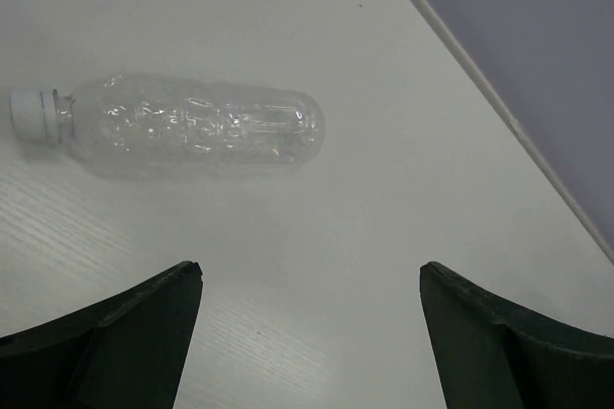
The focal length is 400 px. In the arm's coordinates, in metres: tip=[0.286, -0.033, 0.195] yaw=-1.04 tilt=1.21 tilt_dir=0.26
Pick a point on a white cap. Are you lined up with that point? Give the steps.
White cap: at (34, 123)
Going straight down, the gripper lands at: (177, 296)
Offset right in the image: about -0.100 m
Offset up in the image: about 0.091 m
Image right, in the arm's axes = (cos(yaw), sin(yaw)) = (cos(-1.04), sin(-1.04)) = (0.506, -0.862)
Image up, in the arm's axes = (-sin(yaw), cos(yaw)) = (0.862, 0.506)
Move = offset right * image right + offset up * image up = -0.100 * (0.506, -0.862) + 0.091 * (0.862, 0.506) = (0.028, 0.132) m
Goal = tip + move = (0.286, -0.033) + (0.028, 0.132) = (0.314, 0.099) m
Length of the move = sqrt(0.028^2 + 0.132^2) = 0.135 m
Lined up (within 0.02 m)? 0.135 >= 0.02, so no
